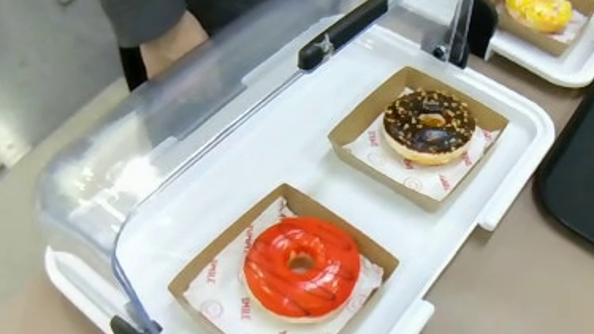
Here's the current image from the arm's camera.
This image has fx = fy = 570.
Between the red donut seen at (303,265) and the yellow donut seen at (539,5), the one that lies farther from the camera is the yellow donut.
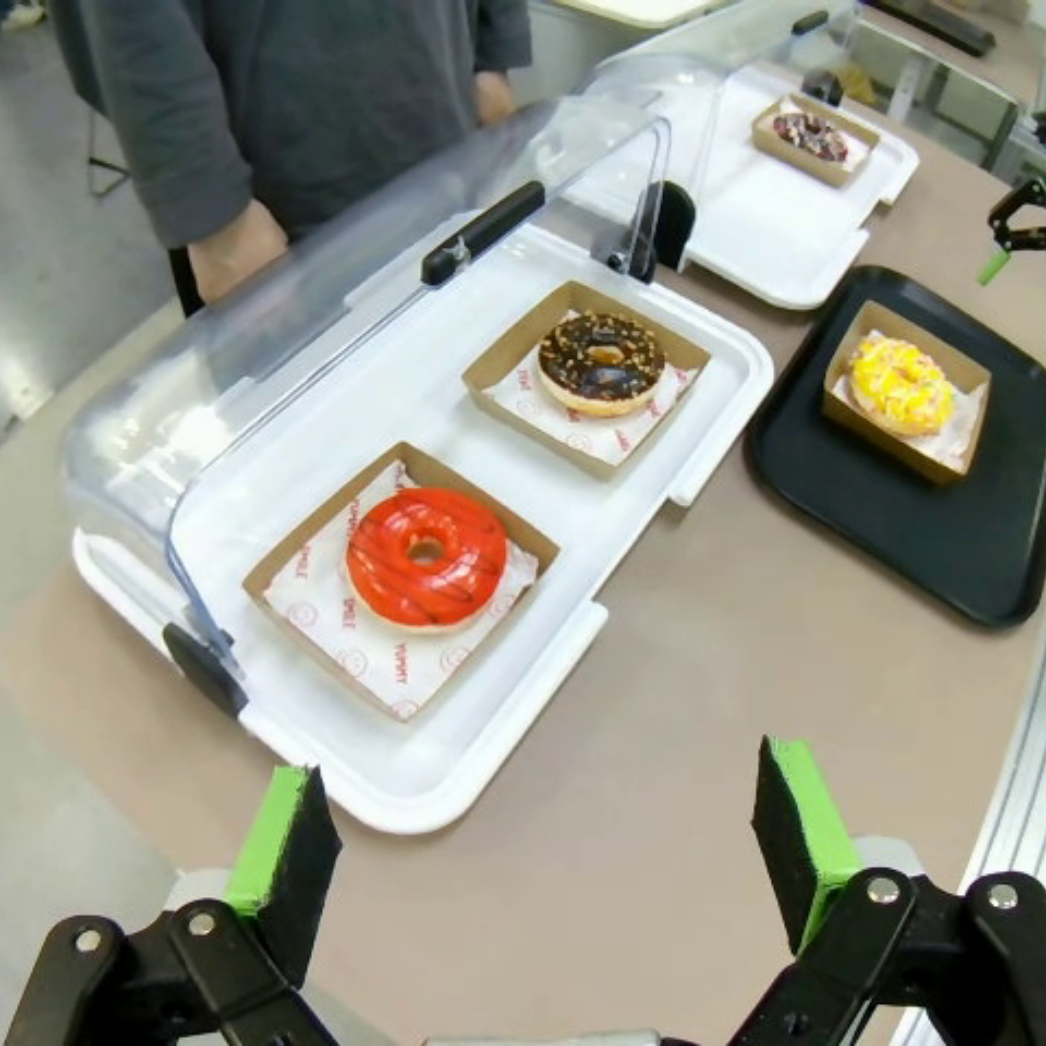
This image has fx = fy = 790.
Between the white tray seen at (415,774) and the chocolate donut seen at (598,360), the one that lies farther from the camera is the chocolate donut.
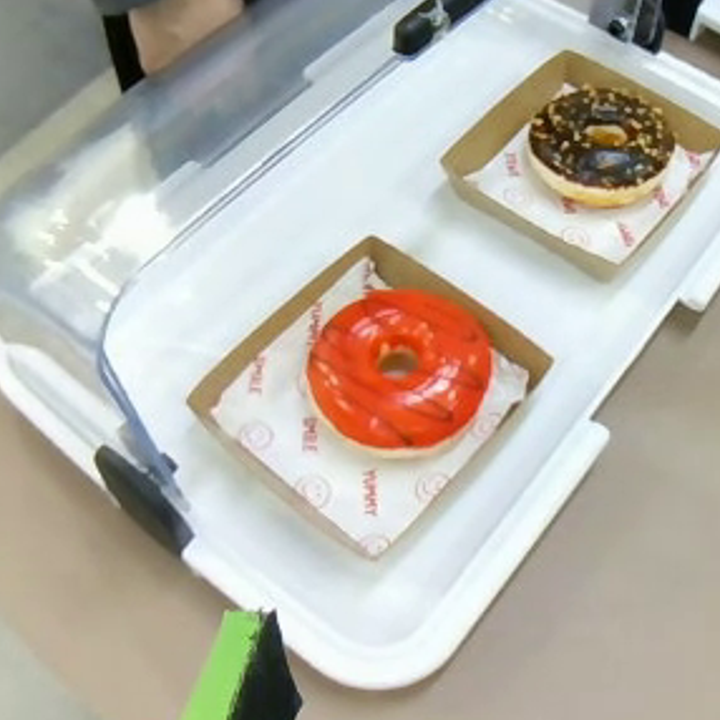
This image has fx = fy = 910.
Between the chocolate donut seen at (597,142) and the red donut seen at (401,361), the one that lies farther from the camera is the chocolate donut.
